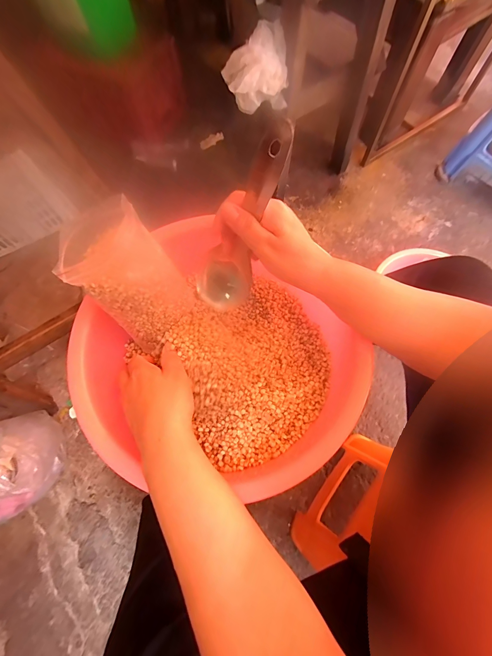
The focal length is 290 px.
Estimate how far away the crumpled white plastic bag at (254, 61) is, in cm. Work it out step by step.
Edge pixels: (258, 21), (257, 108)
True span ≈ 19.7 cm
Apparent span = √((258 - 257)² + (108 - 21)²) = 87 px
Distance = focal length · true span / apparent span = 290 · 19.7 / 87 = 65.7 cm
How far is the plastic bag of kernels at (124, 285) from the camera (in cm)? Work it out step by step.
Edge pixels: (74, 221), (184, 314)
True span ≈ 15.9 cm
Apparent span = √((184 - 74)² + (314 - 221)²) = 144 px
Distance = focal length · true span / apparent span = 290 · 15.9 / 144 = 32.0 cm
